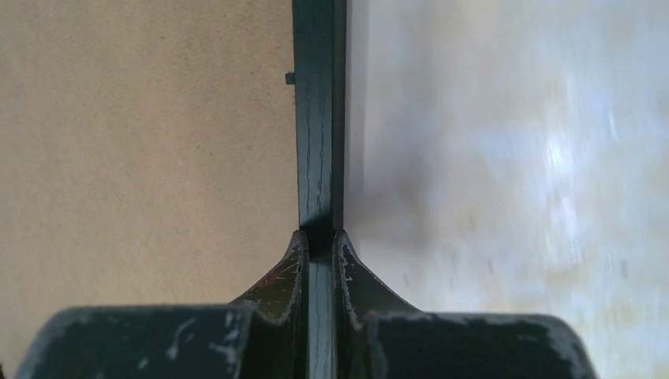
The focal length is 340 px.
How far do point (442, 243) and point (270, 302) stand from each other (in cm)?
8.8

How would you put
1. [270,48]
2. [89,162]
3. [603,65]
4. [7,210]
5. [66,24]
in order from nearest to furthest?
1. [603,65]
2. [270,48]
3. [66,24]
4. [89,162]
5. [7,210]

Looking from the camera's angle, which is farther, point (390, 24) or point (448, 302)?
point (448, 302)

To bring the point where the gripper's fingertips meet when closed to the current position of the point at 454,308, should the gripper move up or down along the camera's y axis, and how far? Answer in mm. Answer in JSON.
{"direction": "down", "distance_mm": 31}

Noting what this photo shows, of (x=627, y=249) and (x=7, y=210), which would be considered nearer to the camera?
(x=627, y=249)

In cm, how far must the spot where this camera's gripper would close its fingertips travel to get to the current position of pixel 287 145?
4.4

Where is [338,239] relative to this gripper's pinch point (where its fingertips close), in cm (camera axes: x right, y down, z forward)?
(0.5, -0.2, -2.0)

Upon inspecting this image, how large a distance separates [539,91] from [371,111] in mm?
57

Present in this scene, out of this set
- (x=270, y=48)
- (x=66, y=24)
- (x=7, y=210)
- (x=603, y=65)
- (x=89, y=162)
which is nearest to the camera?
(x=603, y=65)

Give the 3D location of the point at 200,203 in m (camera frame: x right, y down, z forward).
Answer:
(-0.069, 0.006, 0.176)

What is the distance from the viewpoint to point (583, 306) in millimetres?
131

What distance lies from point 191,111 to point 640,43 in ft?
0.554

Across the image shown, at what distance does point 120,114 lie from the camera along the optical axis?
0.172 meters

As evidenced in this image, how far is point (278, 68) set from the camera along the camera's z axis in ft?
0.455

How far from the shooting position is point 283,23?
0.132 metres

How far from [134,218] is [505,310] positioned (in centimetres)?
19.6

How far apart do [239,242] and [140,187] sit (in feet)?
0.210

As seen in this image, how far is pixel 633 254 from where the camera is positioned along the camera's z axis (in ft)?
0.391

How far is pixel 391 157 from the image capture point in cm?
13.6

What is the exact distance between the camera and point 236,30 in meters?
0.139

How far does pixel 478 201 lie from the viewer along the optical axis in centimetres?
13.1

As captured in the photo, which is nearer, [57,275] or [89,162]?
[89,162]

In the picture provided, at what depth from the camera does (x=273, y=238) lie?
0.168 metres

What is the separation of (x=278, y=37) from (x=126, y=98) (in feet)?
0.292

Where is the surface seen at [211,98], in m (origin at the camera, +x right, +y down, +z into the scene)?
(-0.055, -0.042, 0.153)

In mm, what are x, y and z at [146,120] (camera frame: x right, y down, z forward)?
(-94, -36, 169)

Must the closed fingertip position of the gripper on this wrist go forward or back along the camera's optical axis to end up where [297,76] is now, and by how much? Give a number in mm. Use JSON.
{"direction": "back", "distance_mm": 31}
